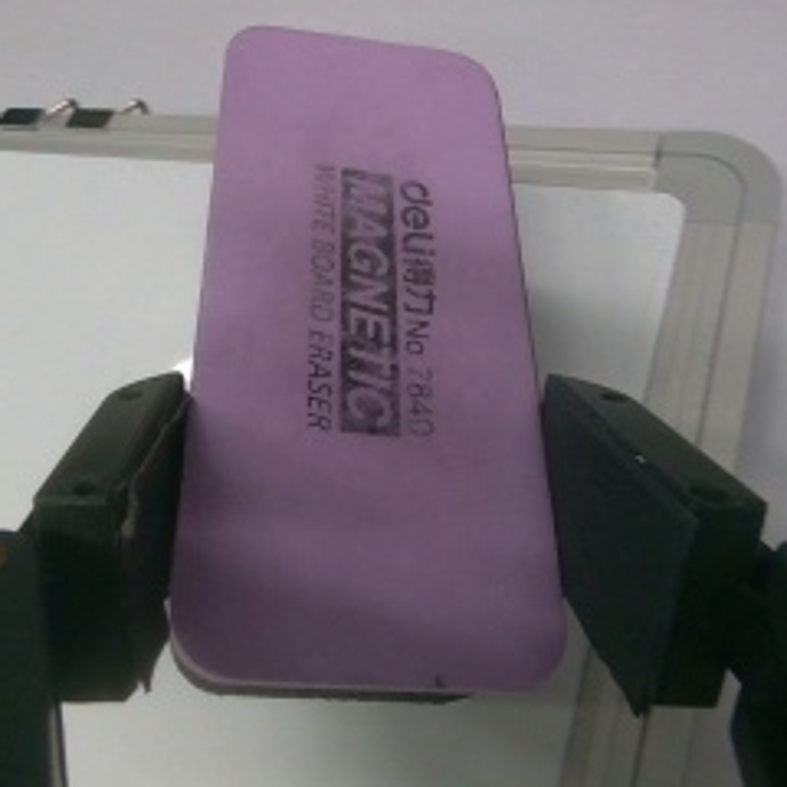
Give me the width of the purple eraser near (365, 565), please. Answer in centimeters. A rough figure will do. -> About 5 cm across.
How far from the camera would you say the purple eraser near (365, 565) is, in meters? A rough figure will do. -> About 0.09 m.
